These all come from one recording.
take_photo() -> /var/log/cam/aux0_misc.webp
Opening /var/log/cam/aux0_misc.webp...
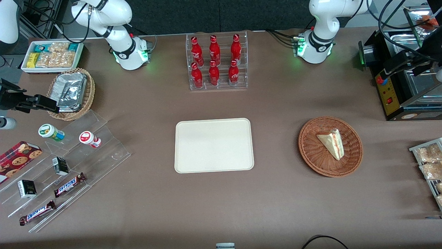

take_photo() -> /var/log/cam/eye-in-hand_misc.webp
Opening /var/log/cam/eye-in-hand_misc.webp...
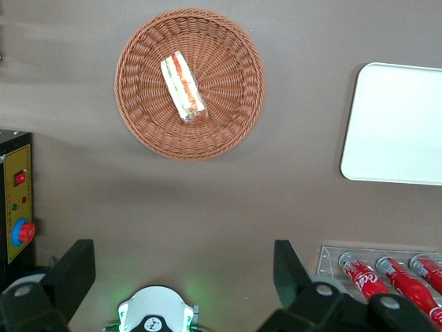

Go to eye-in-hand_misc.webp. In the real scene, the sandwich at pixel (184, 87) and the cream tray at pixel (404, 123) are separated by 514 millimeters, point to point.
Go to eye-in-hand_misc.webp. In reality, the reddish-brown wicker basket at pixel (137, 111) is 294 millimeters wide.
